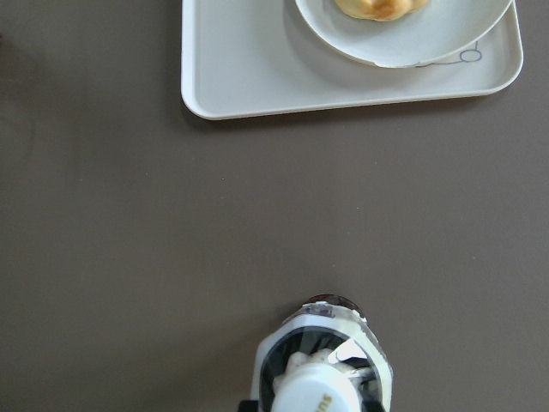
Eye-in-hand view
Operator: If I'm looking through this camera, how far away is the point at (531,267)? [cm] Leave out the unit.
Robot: 31.8
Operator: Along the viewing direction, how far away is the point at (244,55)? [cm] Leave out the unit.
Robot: 38.8
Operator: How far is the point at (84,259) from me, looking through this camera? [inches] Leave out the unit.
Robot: 15.0
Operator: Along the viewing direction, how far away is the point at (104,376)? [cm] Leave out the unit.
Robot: 36.0
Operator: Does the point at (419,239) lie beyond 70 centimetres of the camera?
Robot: no
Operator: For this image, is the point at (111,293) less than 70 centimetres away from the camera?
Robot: yes
